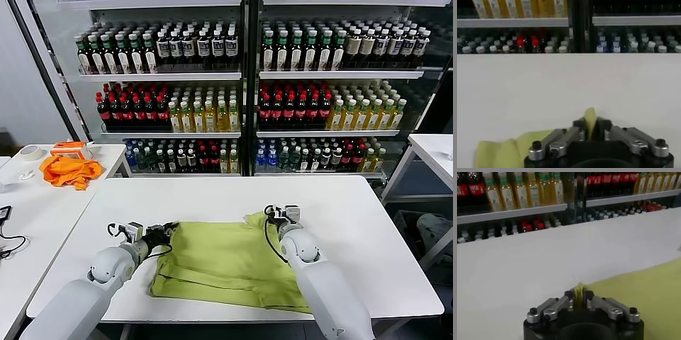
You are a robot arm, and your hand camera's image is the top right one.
[request] Estimate the distance between the camera and point column 515, row 41. In inches, please. Roughly is fine. Digits only.
[reply] 41
[request] Need depth of point column 541, row 89 from the camera. In inches, please. Roughly is fine. Digits only.
[reply] 11
[request] How far apart, point to point, are point column 523, row 15 and point column 466, row 86 in inches? Roughly is fine. Digits only.
[reply] 26
[request] Which is the far one, point column 526, row 135 or point column 523, row 15?
[reply] point column 523, row 15
[request] Work out how much farther point column 625, row 19 lies from the camera than point column 466, row 86 does. In inches, please. Roughly is fine. Digits only.
[reply] 19
[request] Depth to point column 518, row 19, please. In inches, please. Roughly is fine. Digits only.
[reply] 34
[request] How long would a straight line from point column 518, row 19 to point column 541, row 89 be in inches? Roughly is fine. Digits only.
[reply] 27
[request] How much distance lies between point column 515, row 41 and point column 625, row 19, point to point in inches? Roughly is fine. Digits only.
[reply] 23
